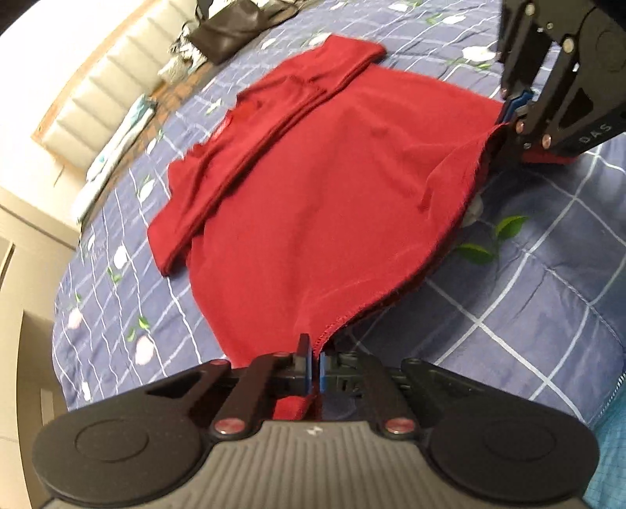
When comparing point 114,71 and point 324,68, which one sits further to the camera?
point 114,71

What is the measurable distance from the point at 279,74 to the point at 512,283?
0.46 m

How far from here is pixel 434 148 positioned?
8.05 inches

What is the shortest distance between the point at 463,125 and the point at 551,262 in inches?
5.64

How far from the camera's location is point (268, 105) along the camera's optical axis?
36.3 cm

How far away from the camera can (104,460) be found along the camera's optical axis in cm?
3.8

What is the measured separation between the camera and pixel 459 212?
0.14 m

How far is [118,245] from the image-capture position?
0.47 meters

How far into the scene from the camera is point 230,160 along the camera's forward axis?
331mm

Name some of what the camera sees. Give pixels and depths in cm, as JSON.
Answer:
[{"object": "dark red long-sleeved shirt", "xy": [313, 183], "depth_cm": 26.1}, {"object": "blue checked quilt", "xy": [527, 305], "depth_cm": 14.4}, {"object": "white padded headboard", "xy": [98, 98], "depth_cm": 102.5}]

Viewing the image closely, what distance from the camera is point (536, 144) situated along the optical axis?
12.4 cm

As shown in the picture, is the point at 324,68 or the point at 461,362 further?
the point at 324,68

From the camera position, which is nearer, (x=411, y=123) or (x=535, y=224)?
(x=535, y=224)

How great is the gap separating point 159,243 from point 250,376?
0.32 metres

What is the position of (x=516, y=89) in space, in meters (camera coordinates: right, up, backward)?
(0.134, 0.123, -0.130)

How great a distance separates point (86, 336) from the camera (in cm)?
44.1

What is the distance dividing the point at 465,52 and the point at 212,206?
36.8 cm

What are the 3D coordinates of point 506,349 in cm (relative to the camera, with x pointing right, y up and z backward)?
(11.3, -4.6, -14.2)
